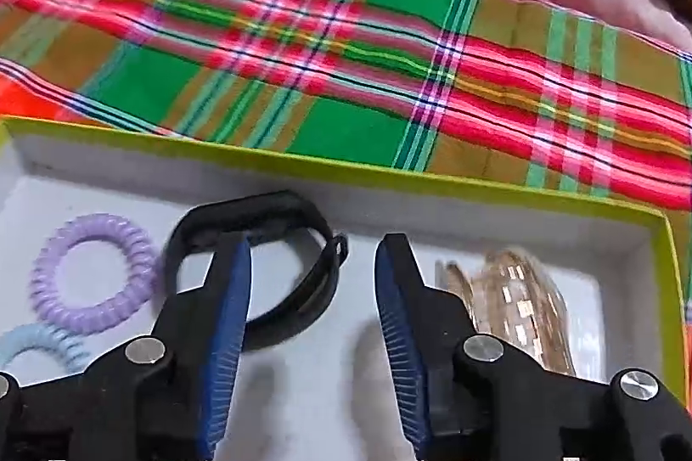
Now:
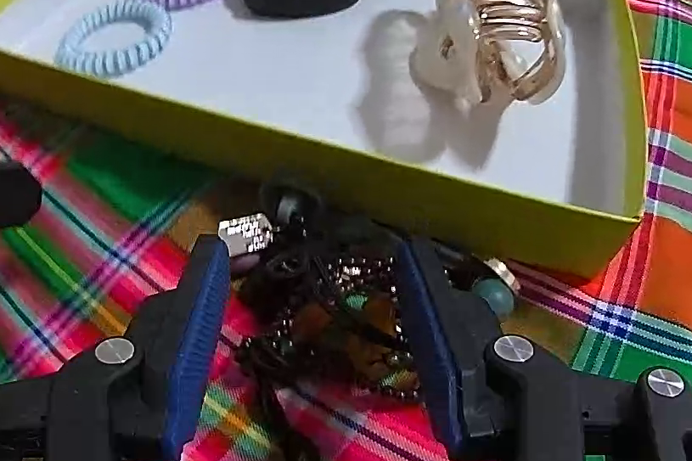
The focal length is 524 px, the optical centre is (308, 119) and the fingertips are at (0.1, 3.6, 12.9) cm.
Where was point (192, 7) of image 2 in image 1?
[113, 327]
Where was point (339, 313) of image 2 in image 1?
out of view
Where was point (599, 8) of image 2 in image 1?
[633, 245]
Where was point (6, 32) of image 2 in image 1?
out of view
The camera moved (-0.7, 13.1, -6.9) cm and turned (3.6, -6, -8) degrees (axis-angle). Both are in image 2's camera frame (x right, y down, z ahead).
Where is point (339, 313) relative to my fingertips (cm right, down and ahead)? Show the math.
In image 1: out of view, so can't triangulate
Depth by eye ≈ 11.6 cm
Right of the camera ≈ 0.7 cm
Down from the camera ≈ 4.5 cm
Offset = (right, down, depth) - fingertips = (0.7, 4.5, 11.6) - (0.1, 3.6, 12.9) = (0.6, 0.9, -1.3) cm
Between the fingers? yes
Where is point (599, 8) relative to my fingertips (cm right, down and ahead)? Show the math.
In image 1: (633, 245)
Lens distortion: too large to triangulate
Depth by eye ≈ 21.5 cm
Right of the camera ≈ 13.7 cm
Down from the camera ≈ -5.2 cm
Offset = (right, down, depth) - fingertips = (13.7, -5.2, 21.5) - (0.1, 3.6, 12.9) = (13.6, -8.8, 8.6) cm
Between the fingers? no
